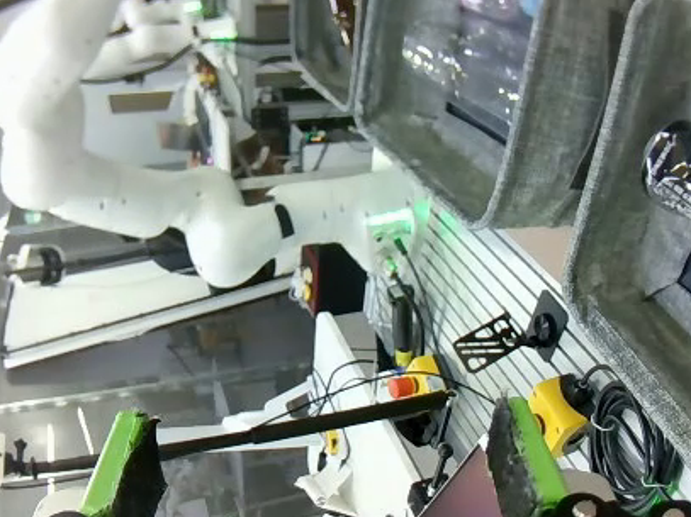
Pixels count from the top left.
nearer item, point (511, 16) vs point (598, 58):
Point (598, 58)
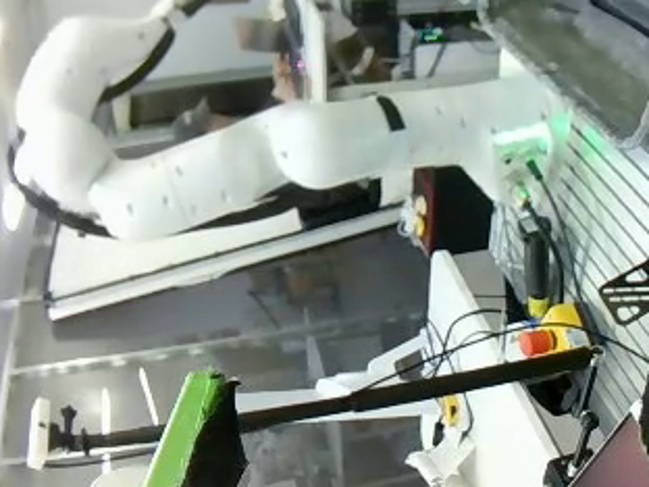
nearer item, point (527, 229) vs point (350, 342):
Point (527, 229)
